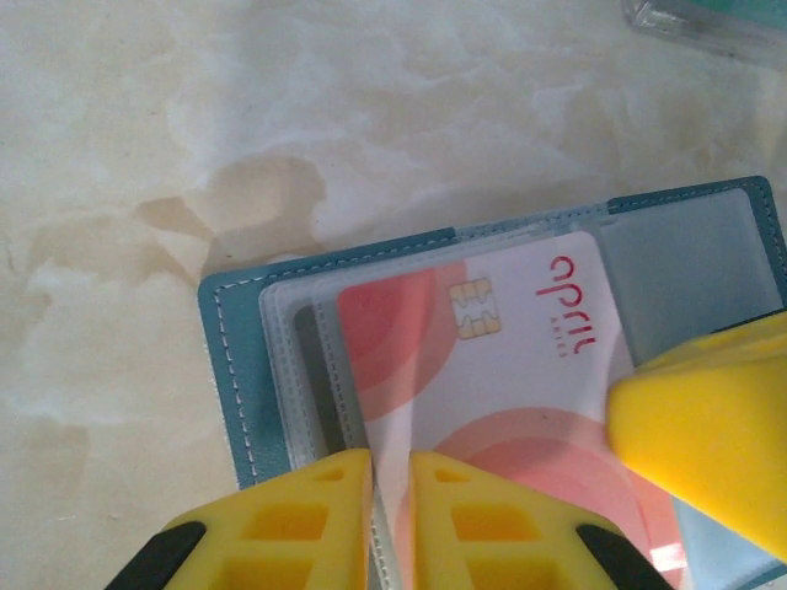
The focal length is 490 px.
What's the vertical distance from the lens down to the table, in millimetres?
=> approximately 106 millimetres
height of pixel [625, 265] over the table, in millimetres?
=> approximately 18 millimetres
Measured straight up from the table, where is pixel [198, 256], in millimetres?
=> approximately 0 millimetres
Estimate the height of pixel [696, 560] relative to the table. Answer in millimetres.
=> approximately 23 millimetres
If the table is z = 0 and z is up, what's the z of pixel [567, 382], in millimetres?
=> approximately 21 millimetres
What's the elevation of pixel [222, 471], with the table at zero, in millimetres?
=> approximately 0 millimetres
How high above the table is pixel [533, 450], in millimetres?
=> approximately 19 millimetres
